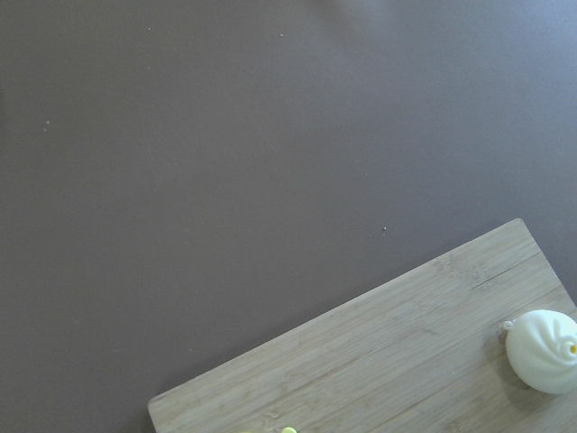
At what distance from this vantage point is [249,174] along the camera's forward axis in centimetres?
35.9

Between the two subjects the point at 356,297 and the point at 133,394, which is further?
the point at 356,297

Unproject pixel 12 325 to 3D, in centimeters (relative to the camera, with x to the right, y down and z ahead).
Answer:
(-20.0, 7.7, 30.1)

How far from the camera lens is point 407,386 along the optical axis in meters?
0.308

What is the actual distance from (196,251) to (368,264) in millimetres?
141

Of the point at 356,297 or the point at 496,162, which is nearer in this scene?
the point at 356,297

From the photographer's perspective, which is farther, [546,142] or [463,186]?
[546,142]

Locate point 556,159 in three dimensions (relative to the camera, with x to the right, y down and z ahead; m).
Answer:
(0.259, -0.058, 0.404)

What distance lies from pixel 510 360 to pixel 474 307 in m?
0.045

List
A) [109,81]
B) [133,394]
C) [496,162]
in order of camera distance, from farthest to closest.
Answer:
[496,162]
[109,81]
[133,394]

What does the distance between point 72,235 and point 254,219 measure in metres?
0.142

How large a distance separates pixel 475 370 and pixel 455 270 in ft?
0.253

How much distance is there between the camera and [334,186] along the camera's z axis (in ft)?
1.201

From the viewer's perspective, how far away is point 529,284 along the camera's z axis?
1.130 ft

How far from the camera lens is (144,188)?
344mm

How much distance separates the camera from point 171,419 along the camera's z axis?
281 mm

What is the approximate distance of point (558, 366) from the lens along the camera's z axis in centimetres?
29.3

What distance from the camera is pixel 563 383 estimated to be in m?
0.294

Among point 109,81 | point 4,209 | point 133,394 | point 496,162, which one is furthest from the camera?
point 496,162

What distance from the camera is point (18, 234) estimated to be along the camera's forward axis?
1.051 feet

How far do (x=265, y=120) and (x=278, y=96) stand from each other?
2.8cm

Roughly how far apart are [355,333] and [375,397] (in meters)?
0.046

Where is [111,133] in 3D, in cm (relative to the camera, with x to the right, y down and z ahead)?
(-15.0, -7.3, 35.5)
